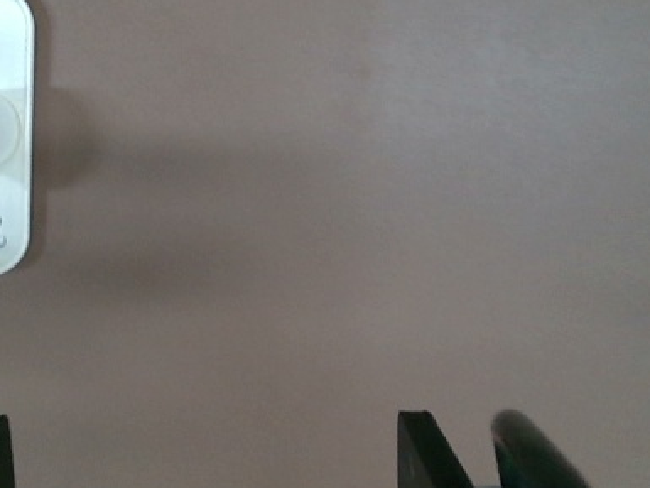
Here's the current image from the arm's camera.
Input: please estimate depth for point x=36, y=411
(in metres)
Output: 0.512 m
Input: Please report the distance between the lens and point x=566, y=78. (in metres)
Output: 0.462 m
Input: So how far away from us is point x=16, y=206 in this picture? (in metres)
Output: 0.477 m
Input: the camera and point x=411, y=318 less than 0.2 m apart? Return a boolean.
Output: False
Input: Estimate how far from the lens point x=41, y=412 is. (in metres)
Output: 0.512 m
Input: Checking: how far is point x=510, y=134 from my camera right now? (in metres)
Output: 0.469 m
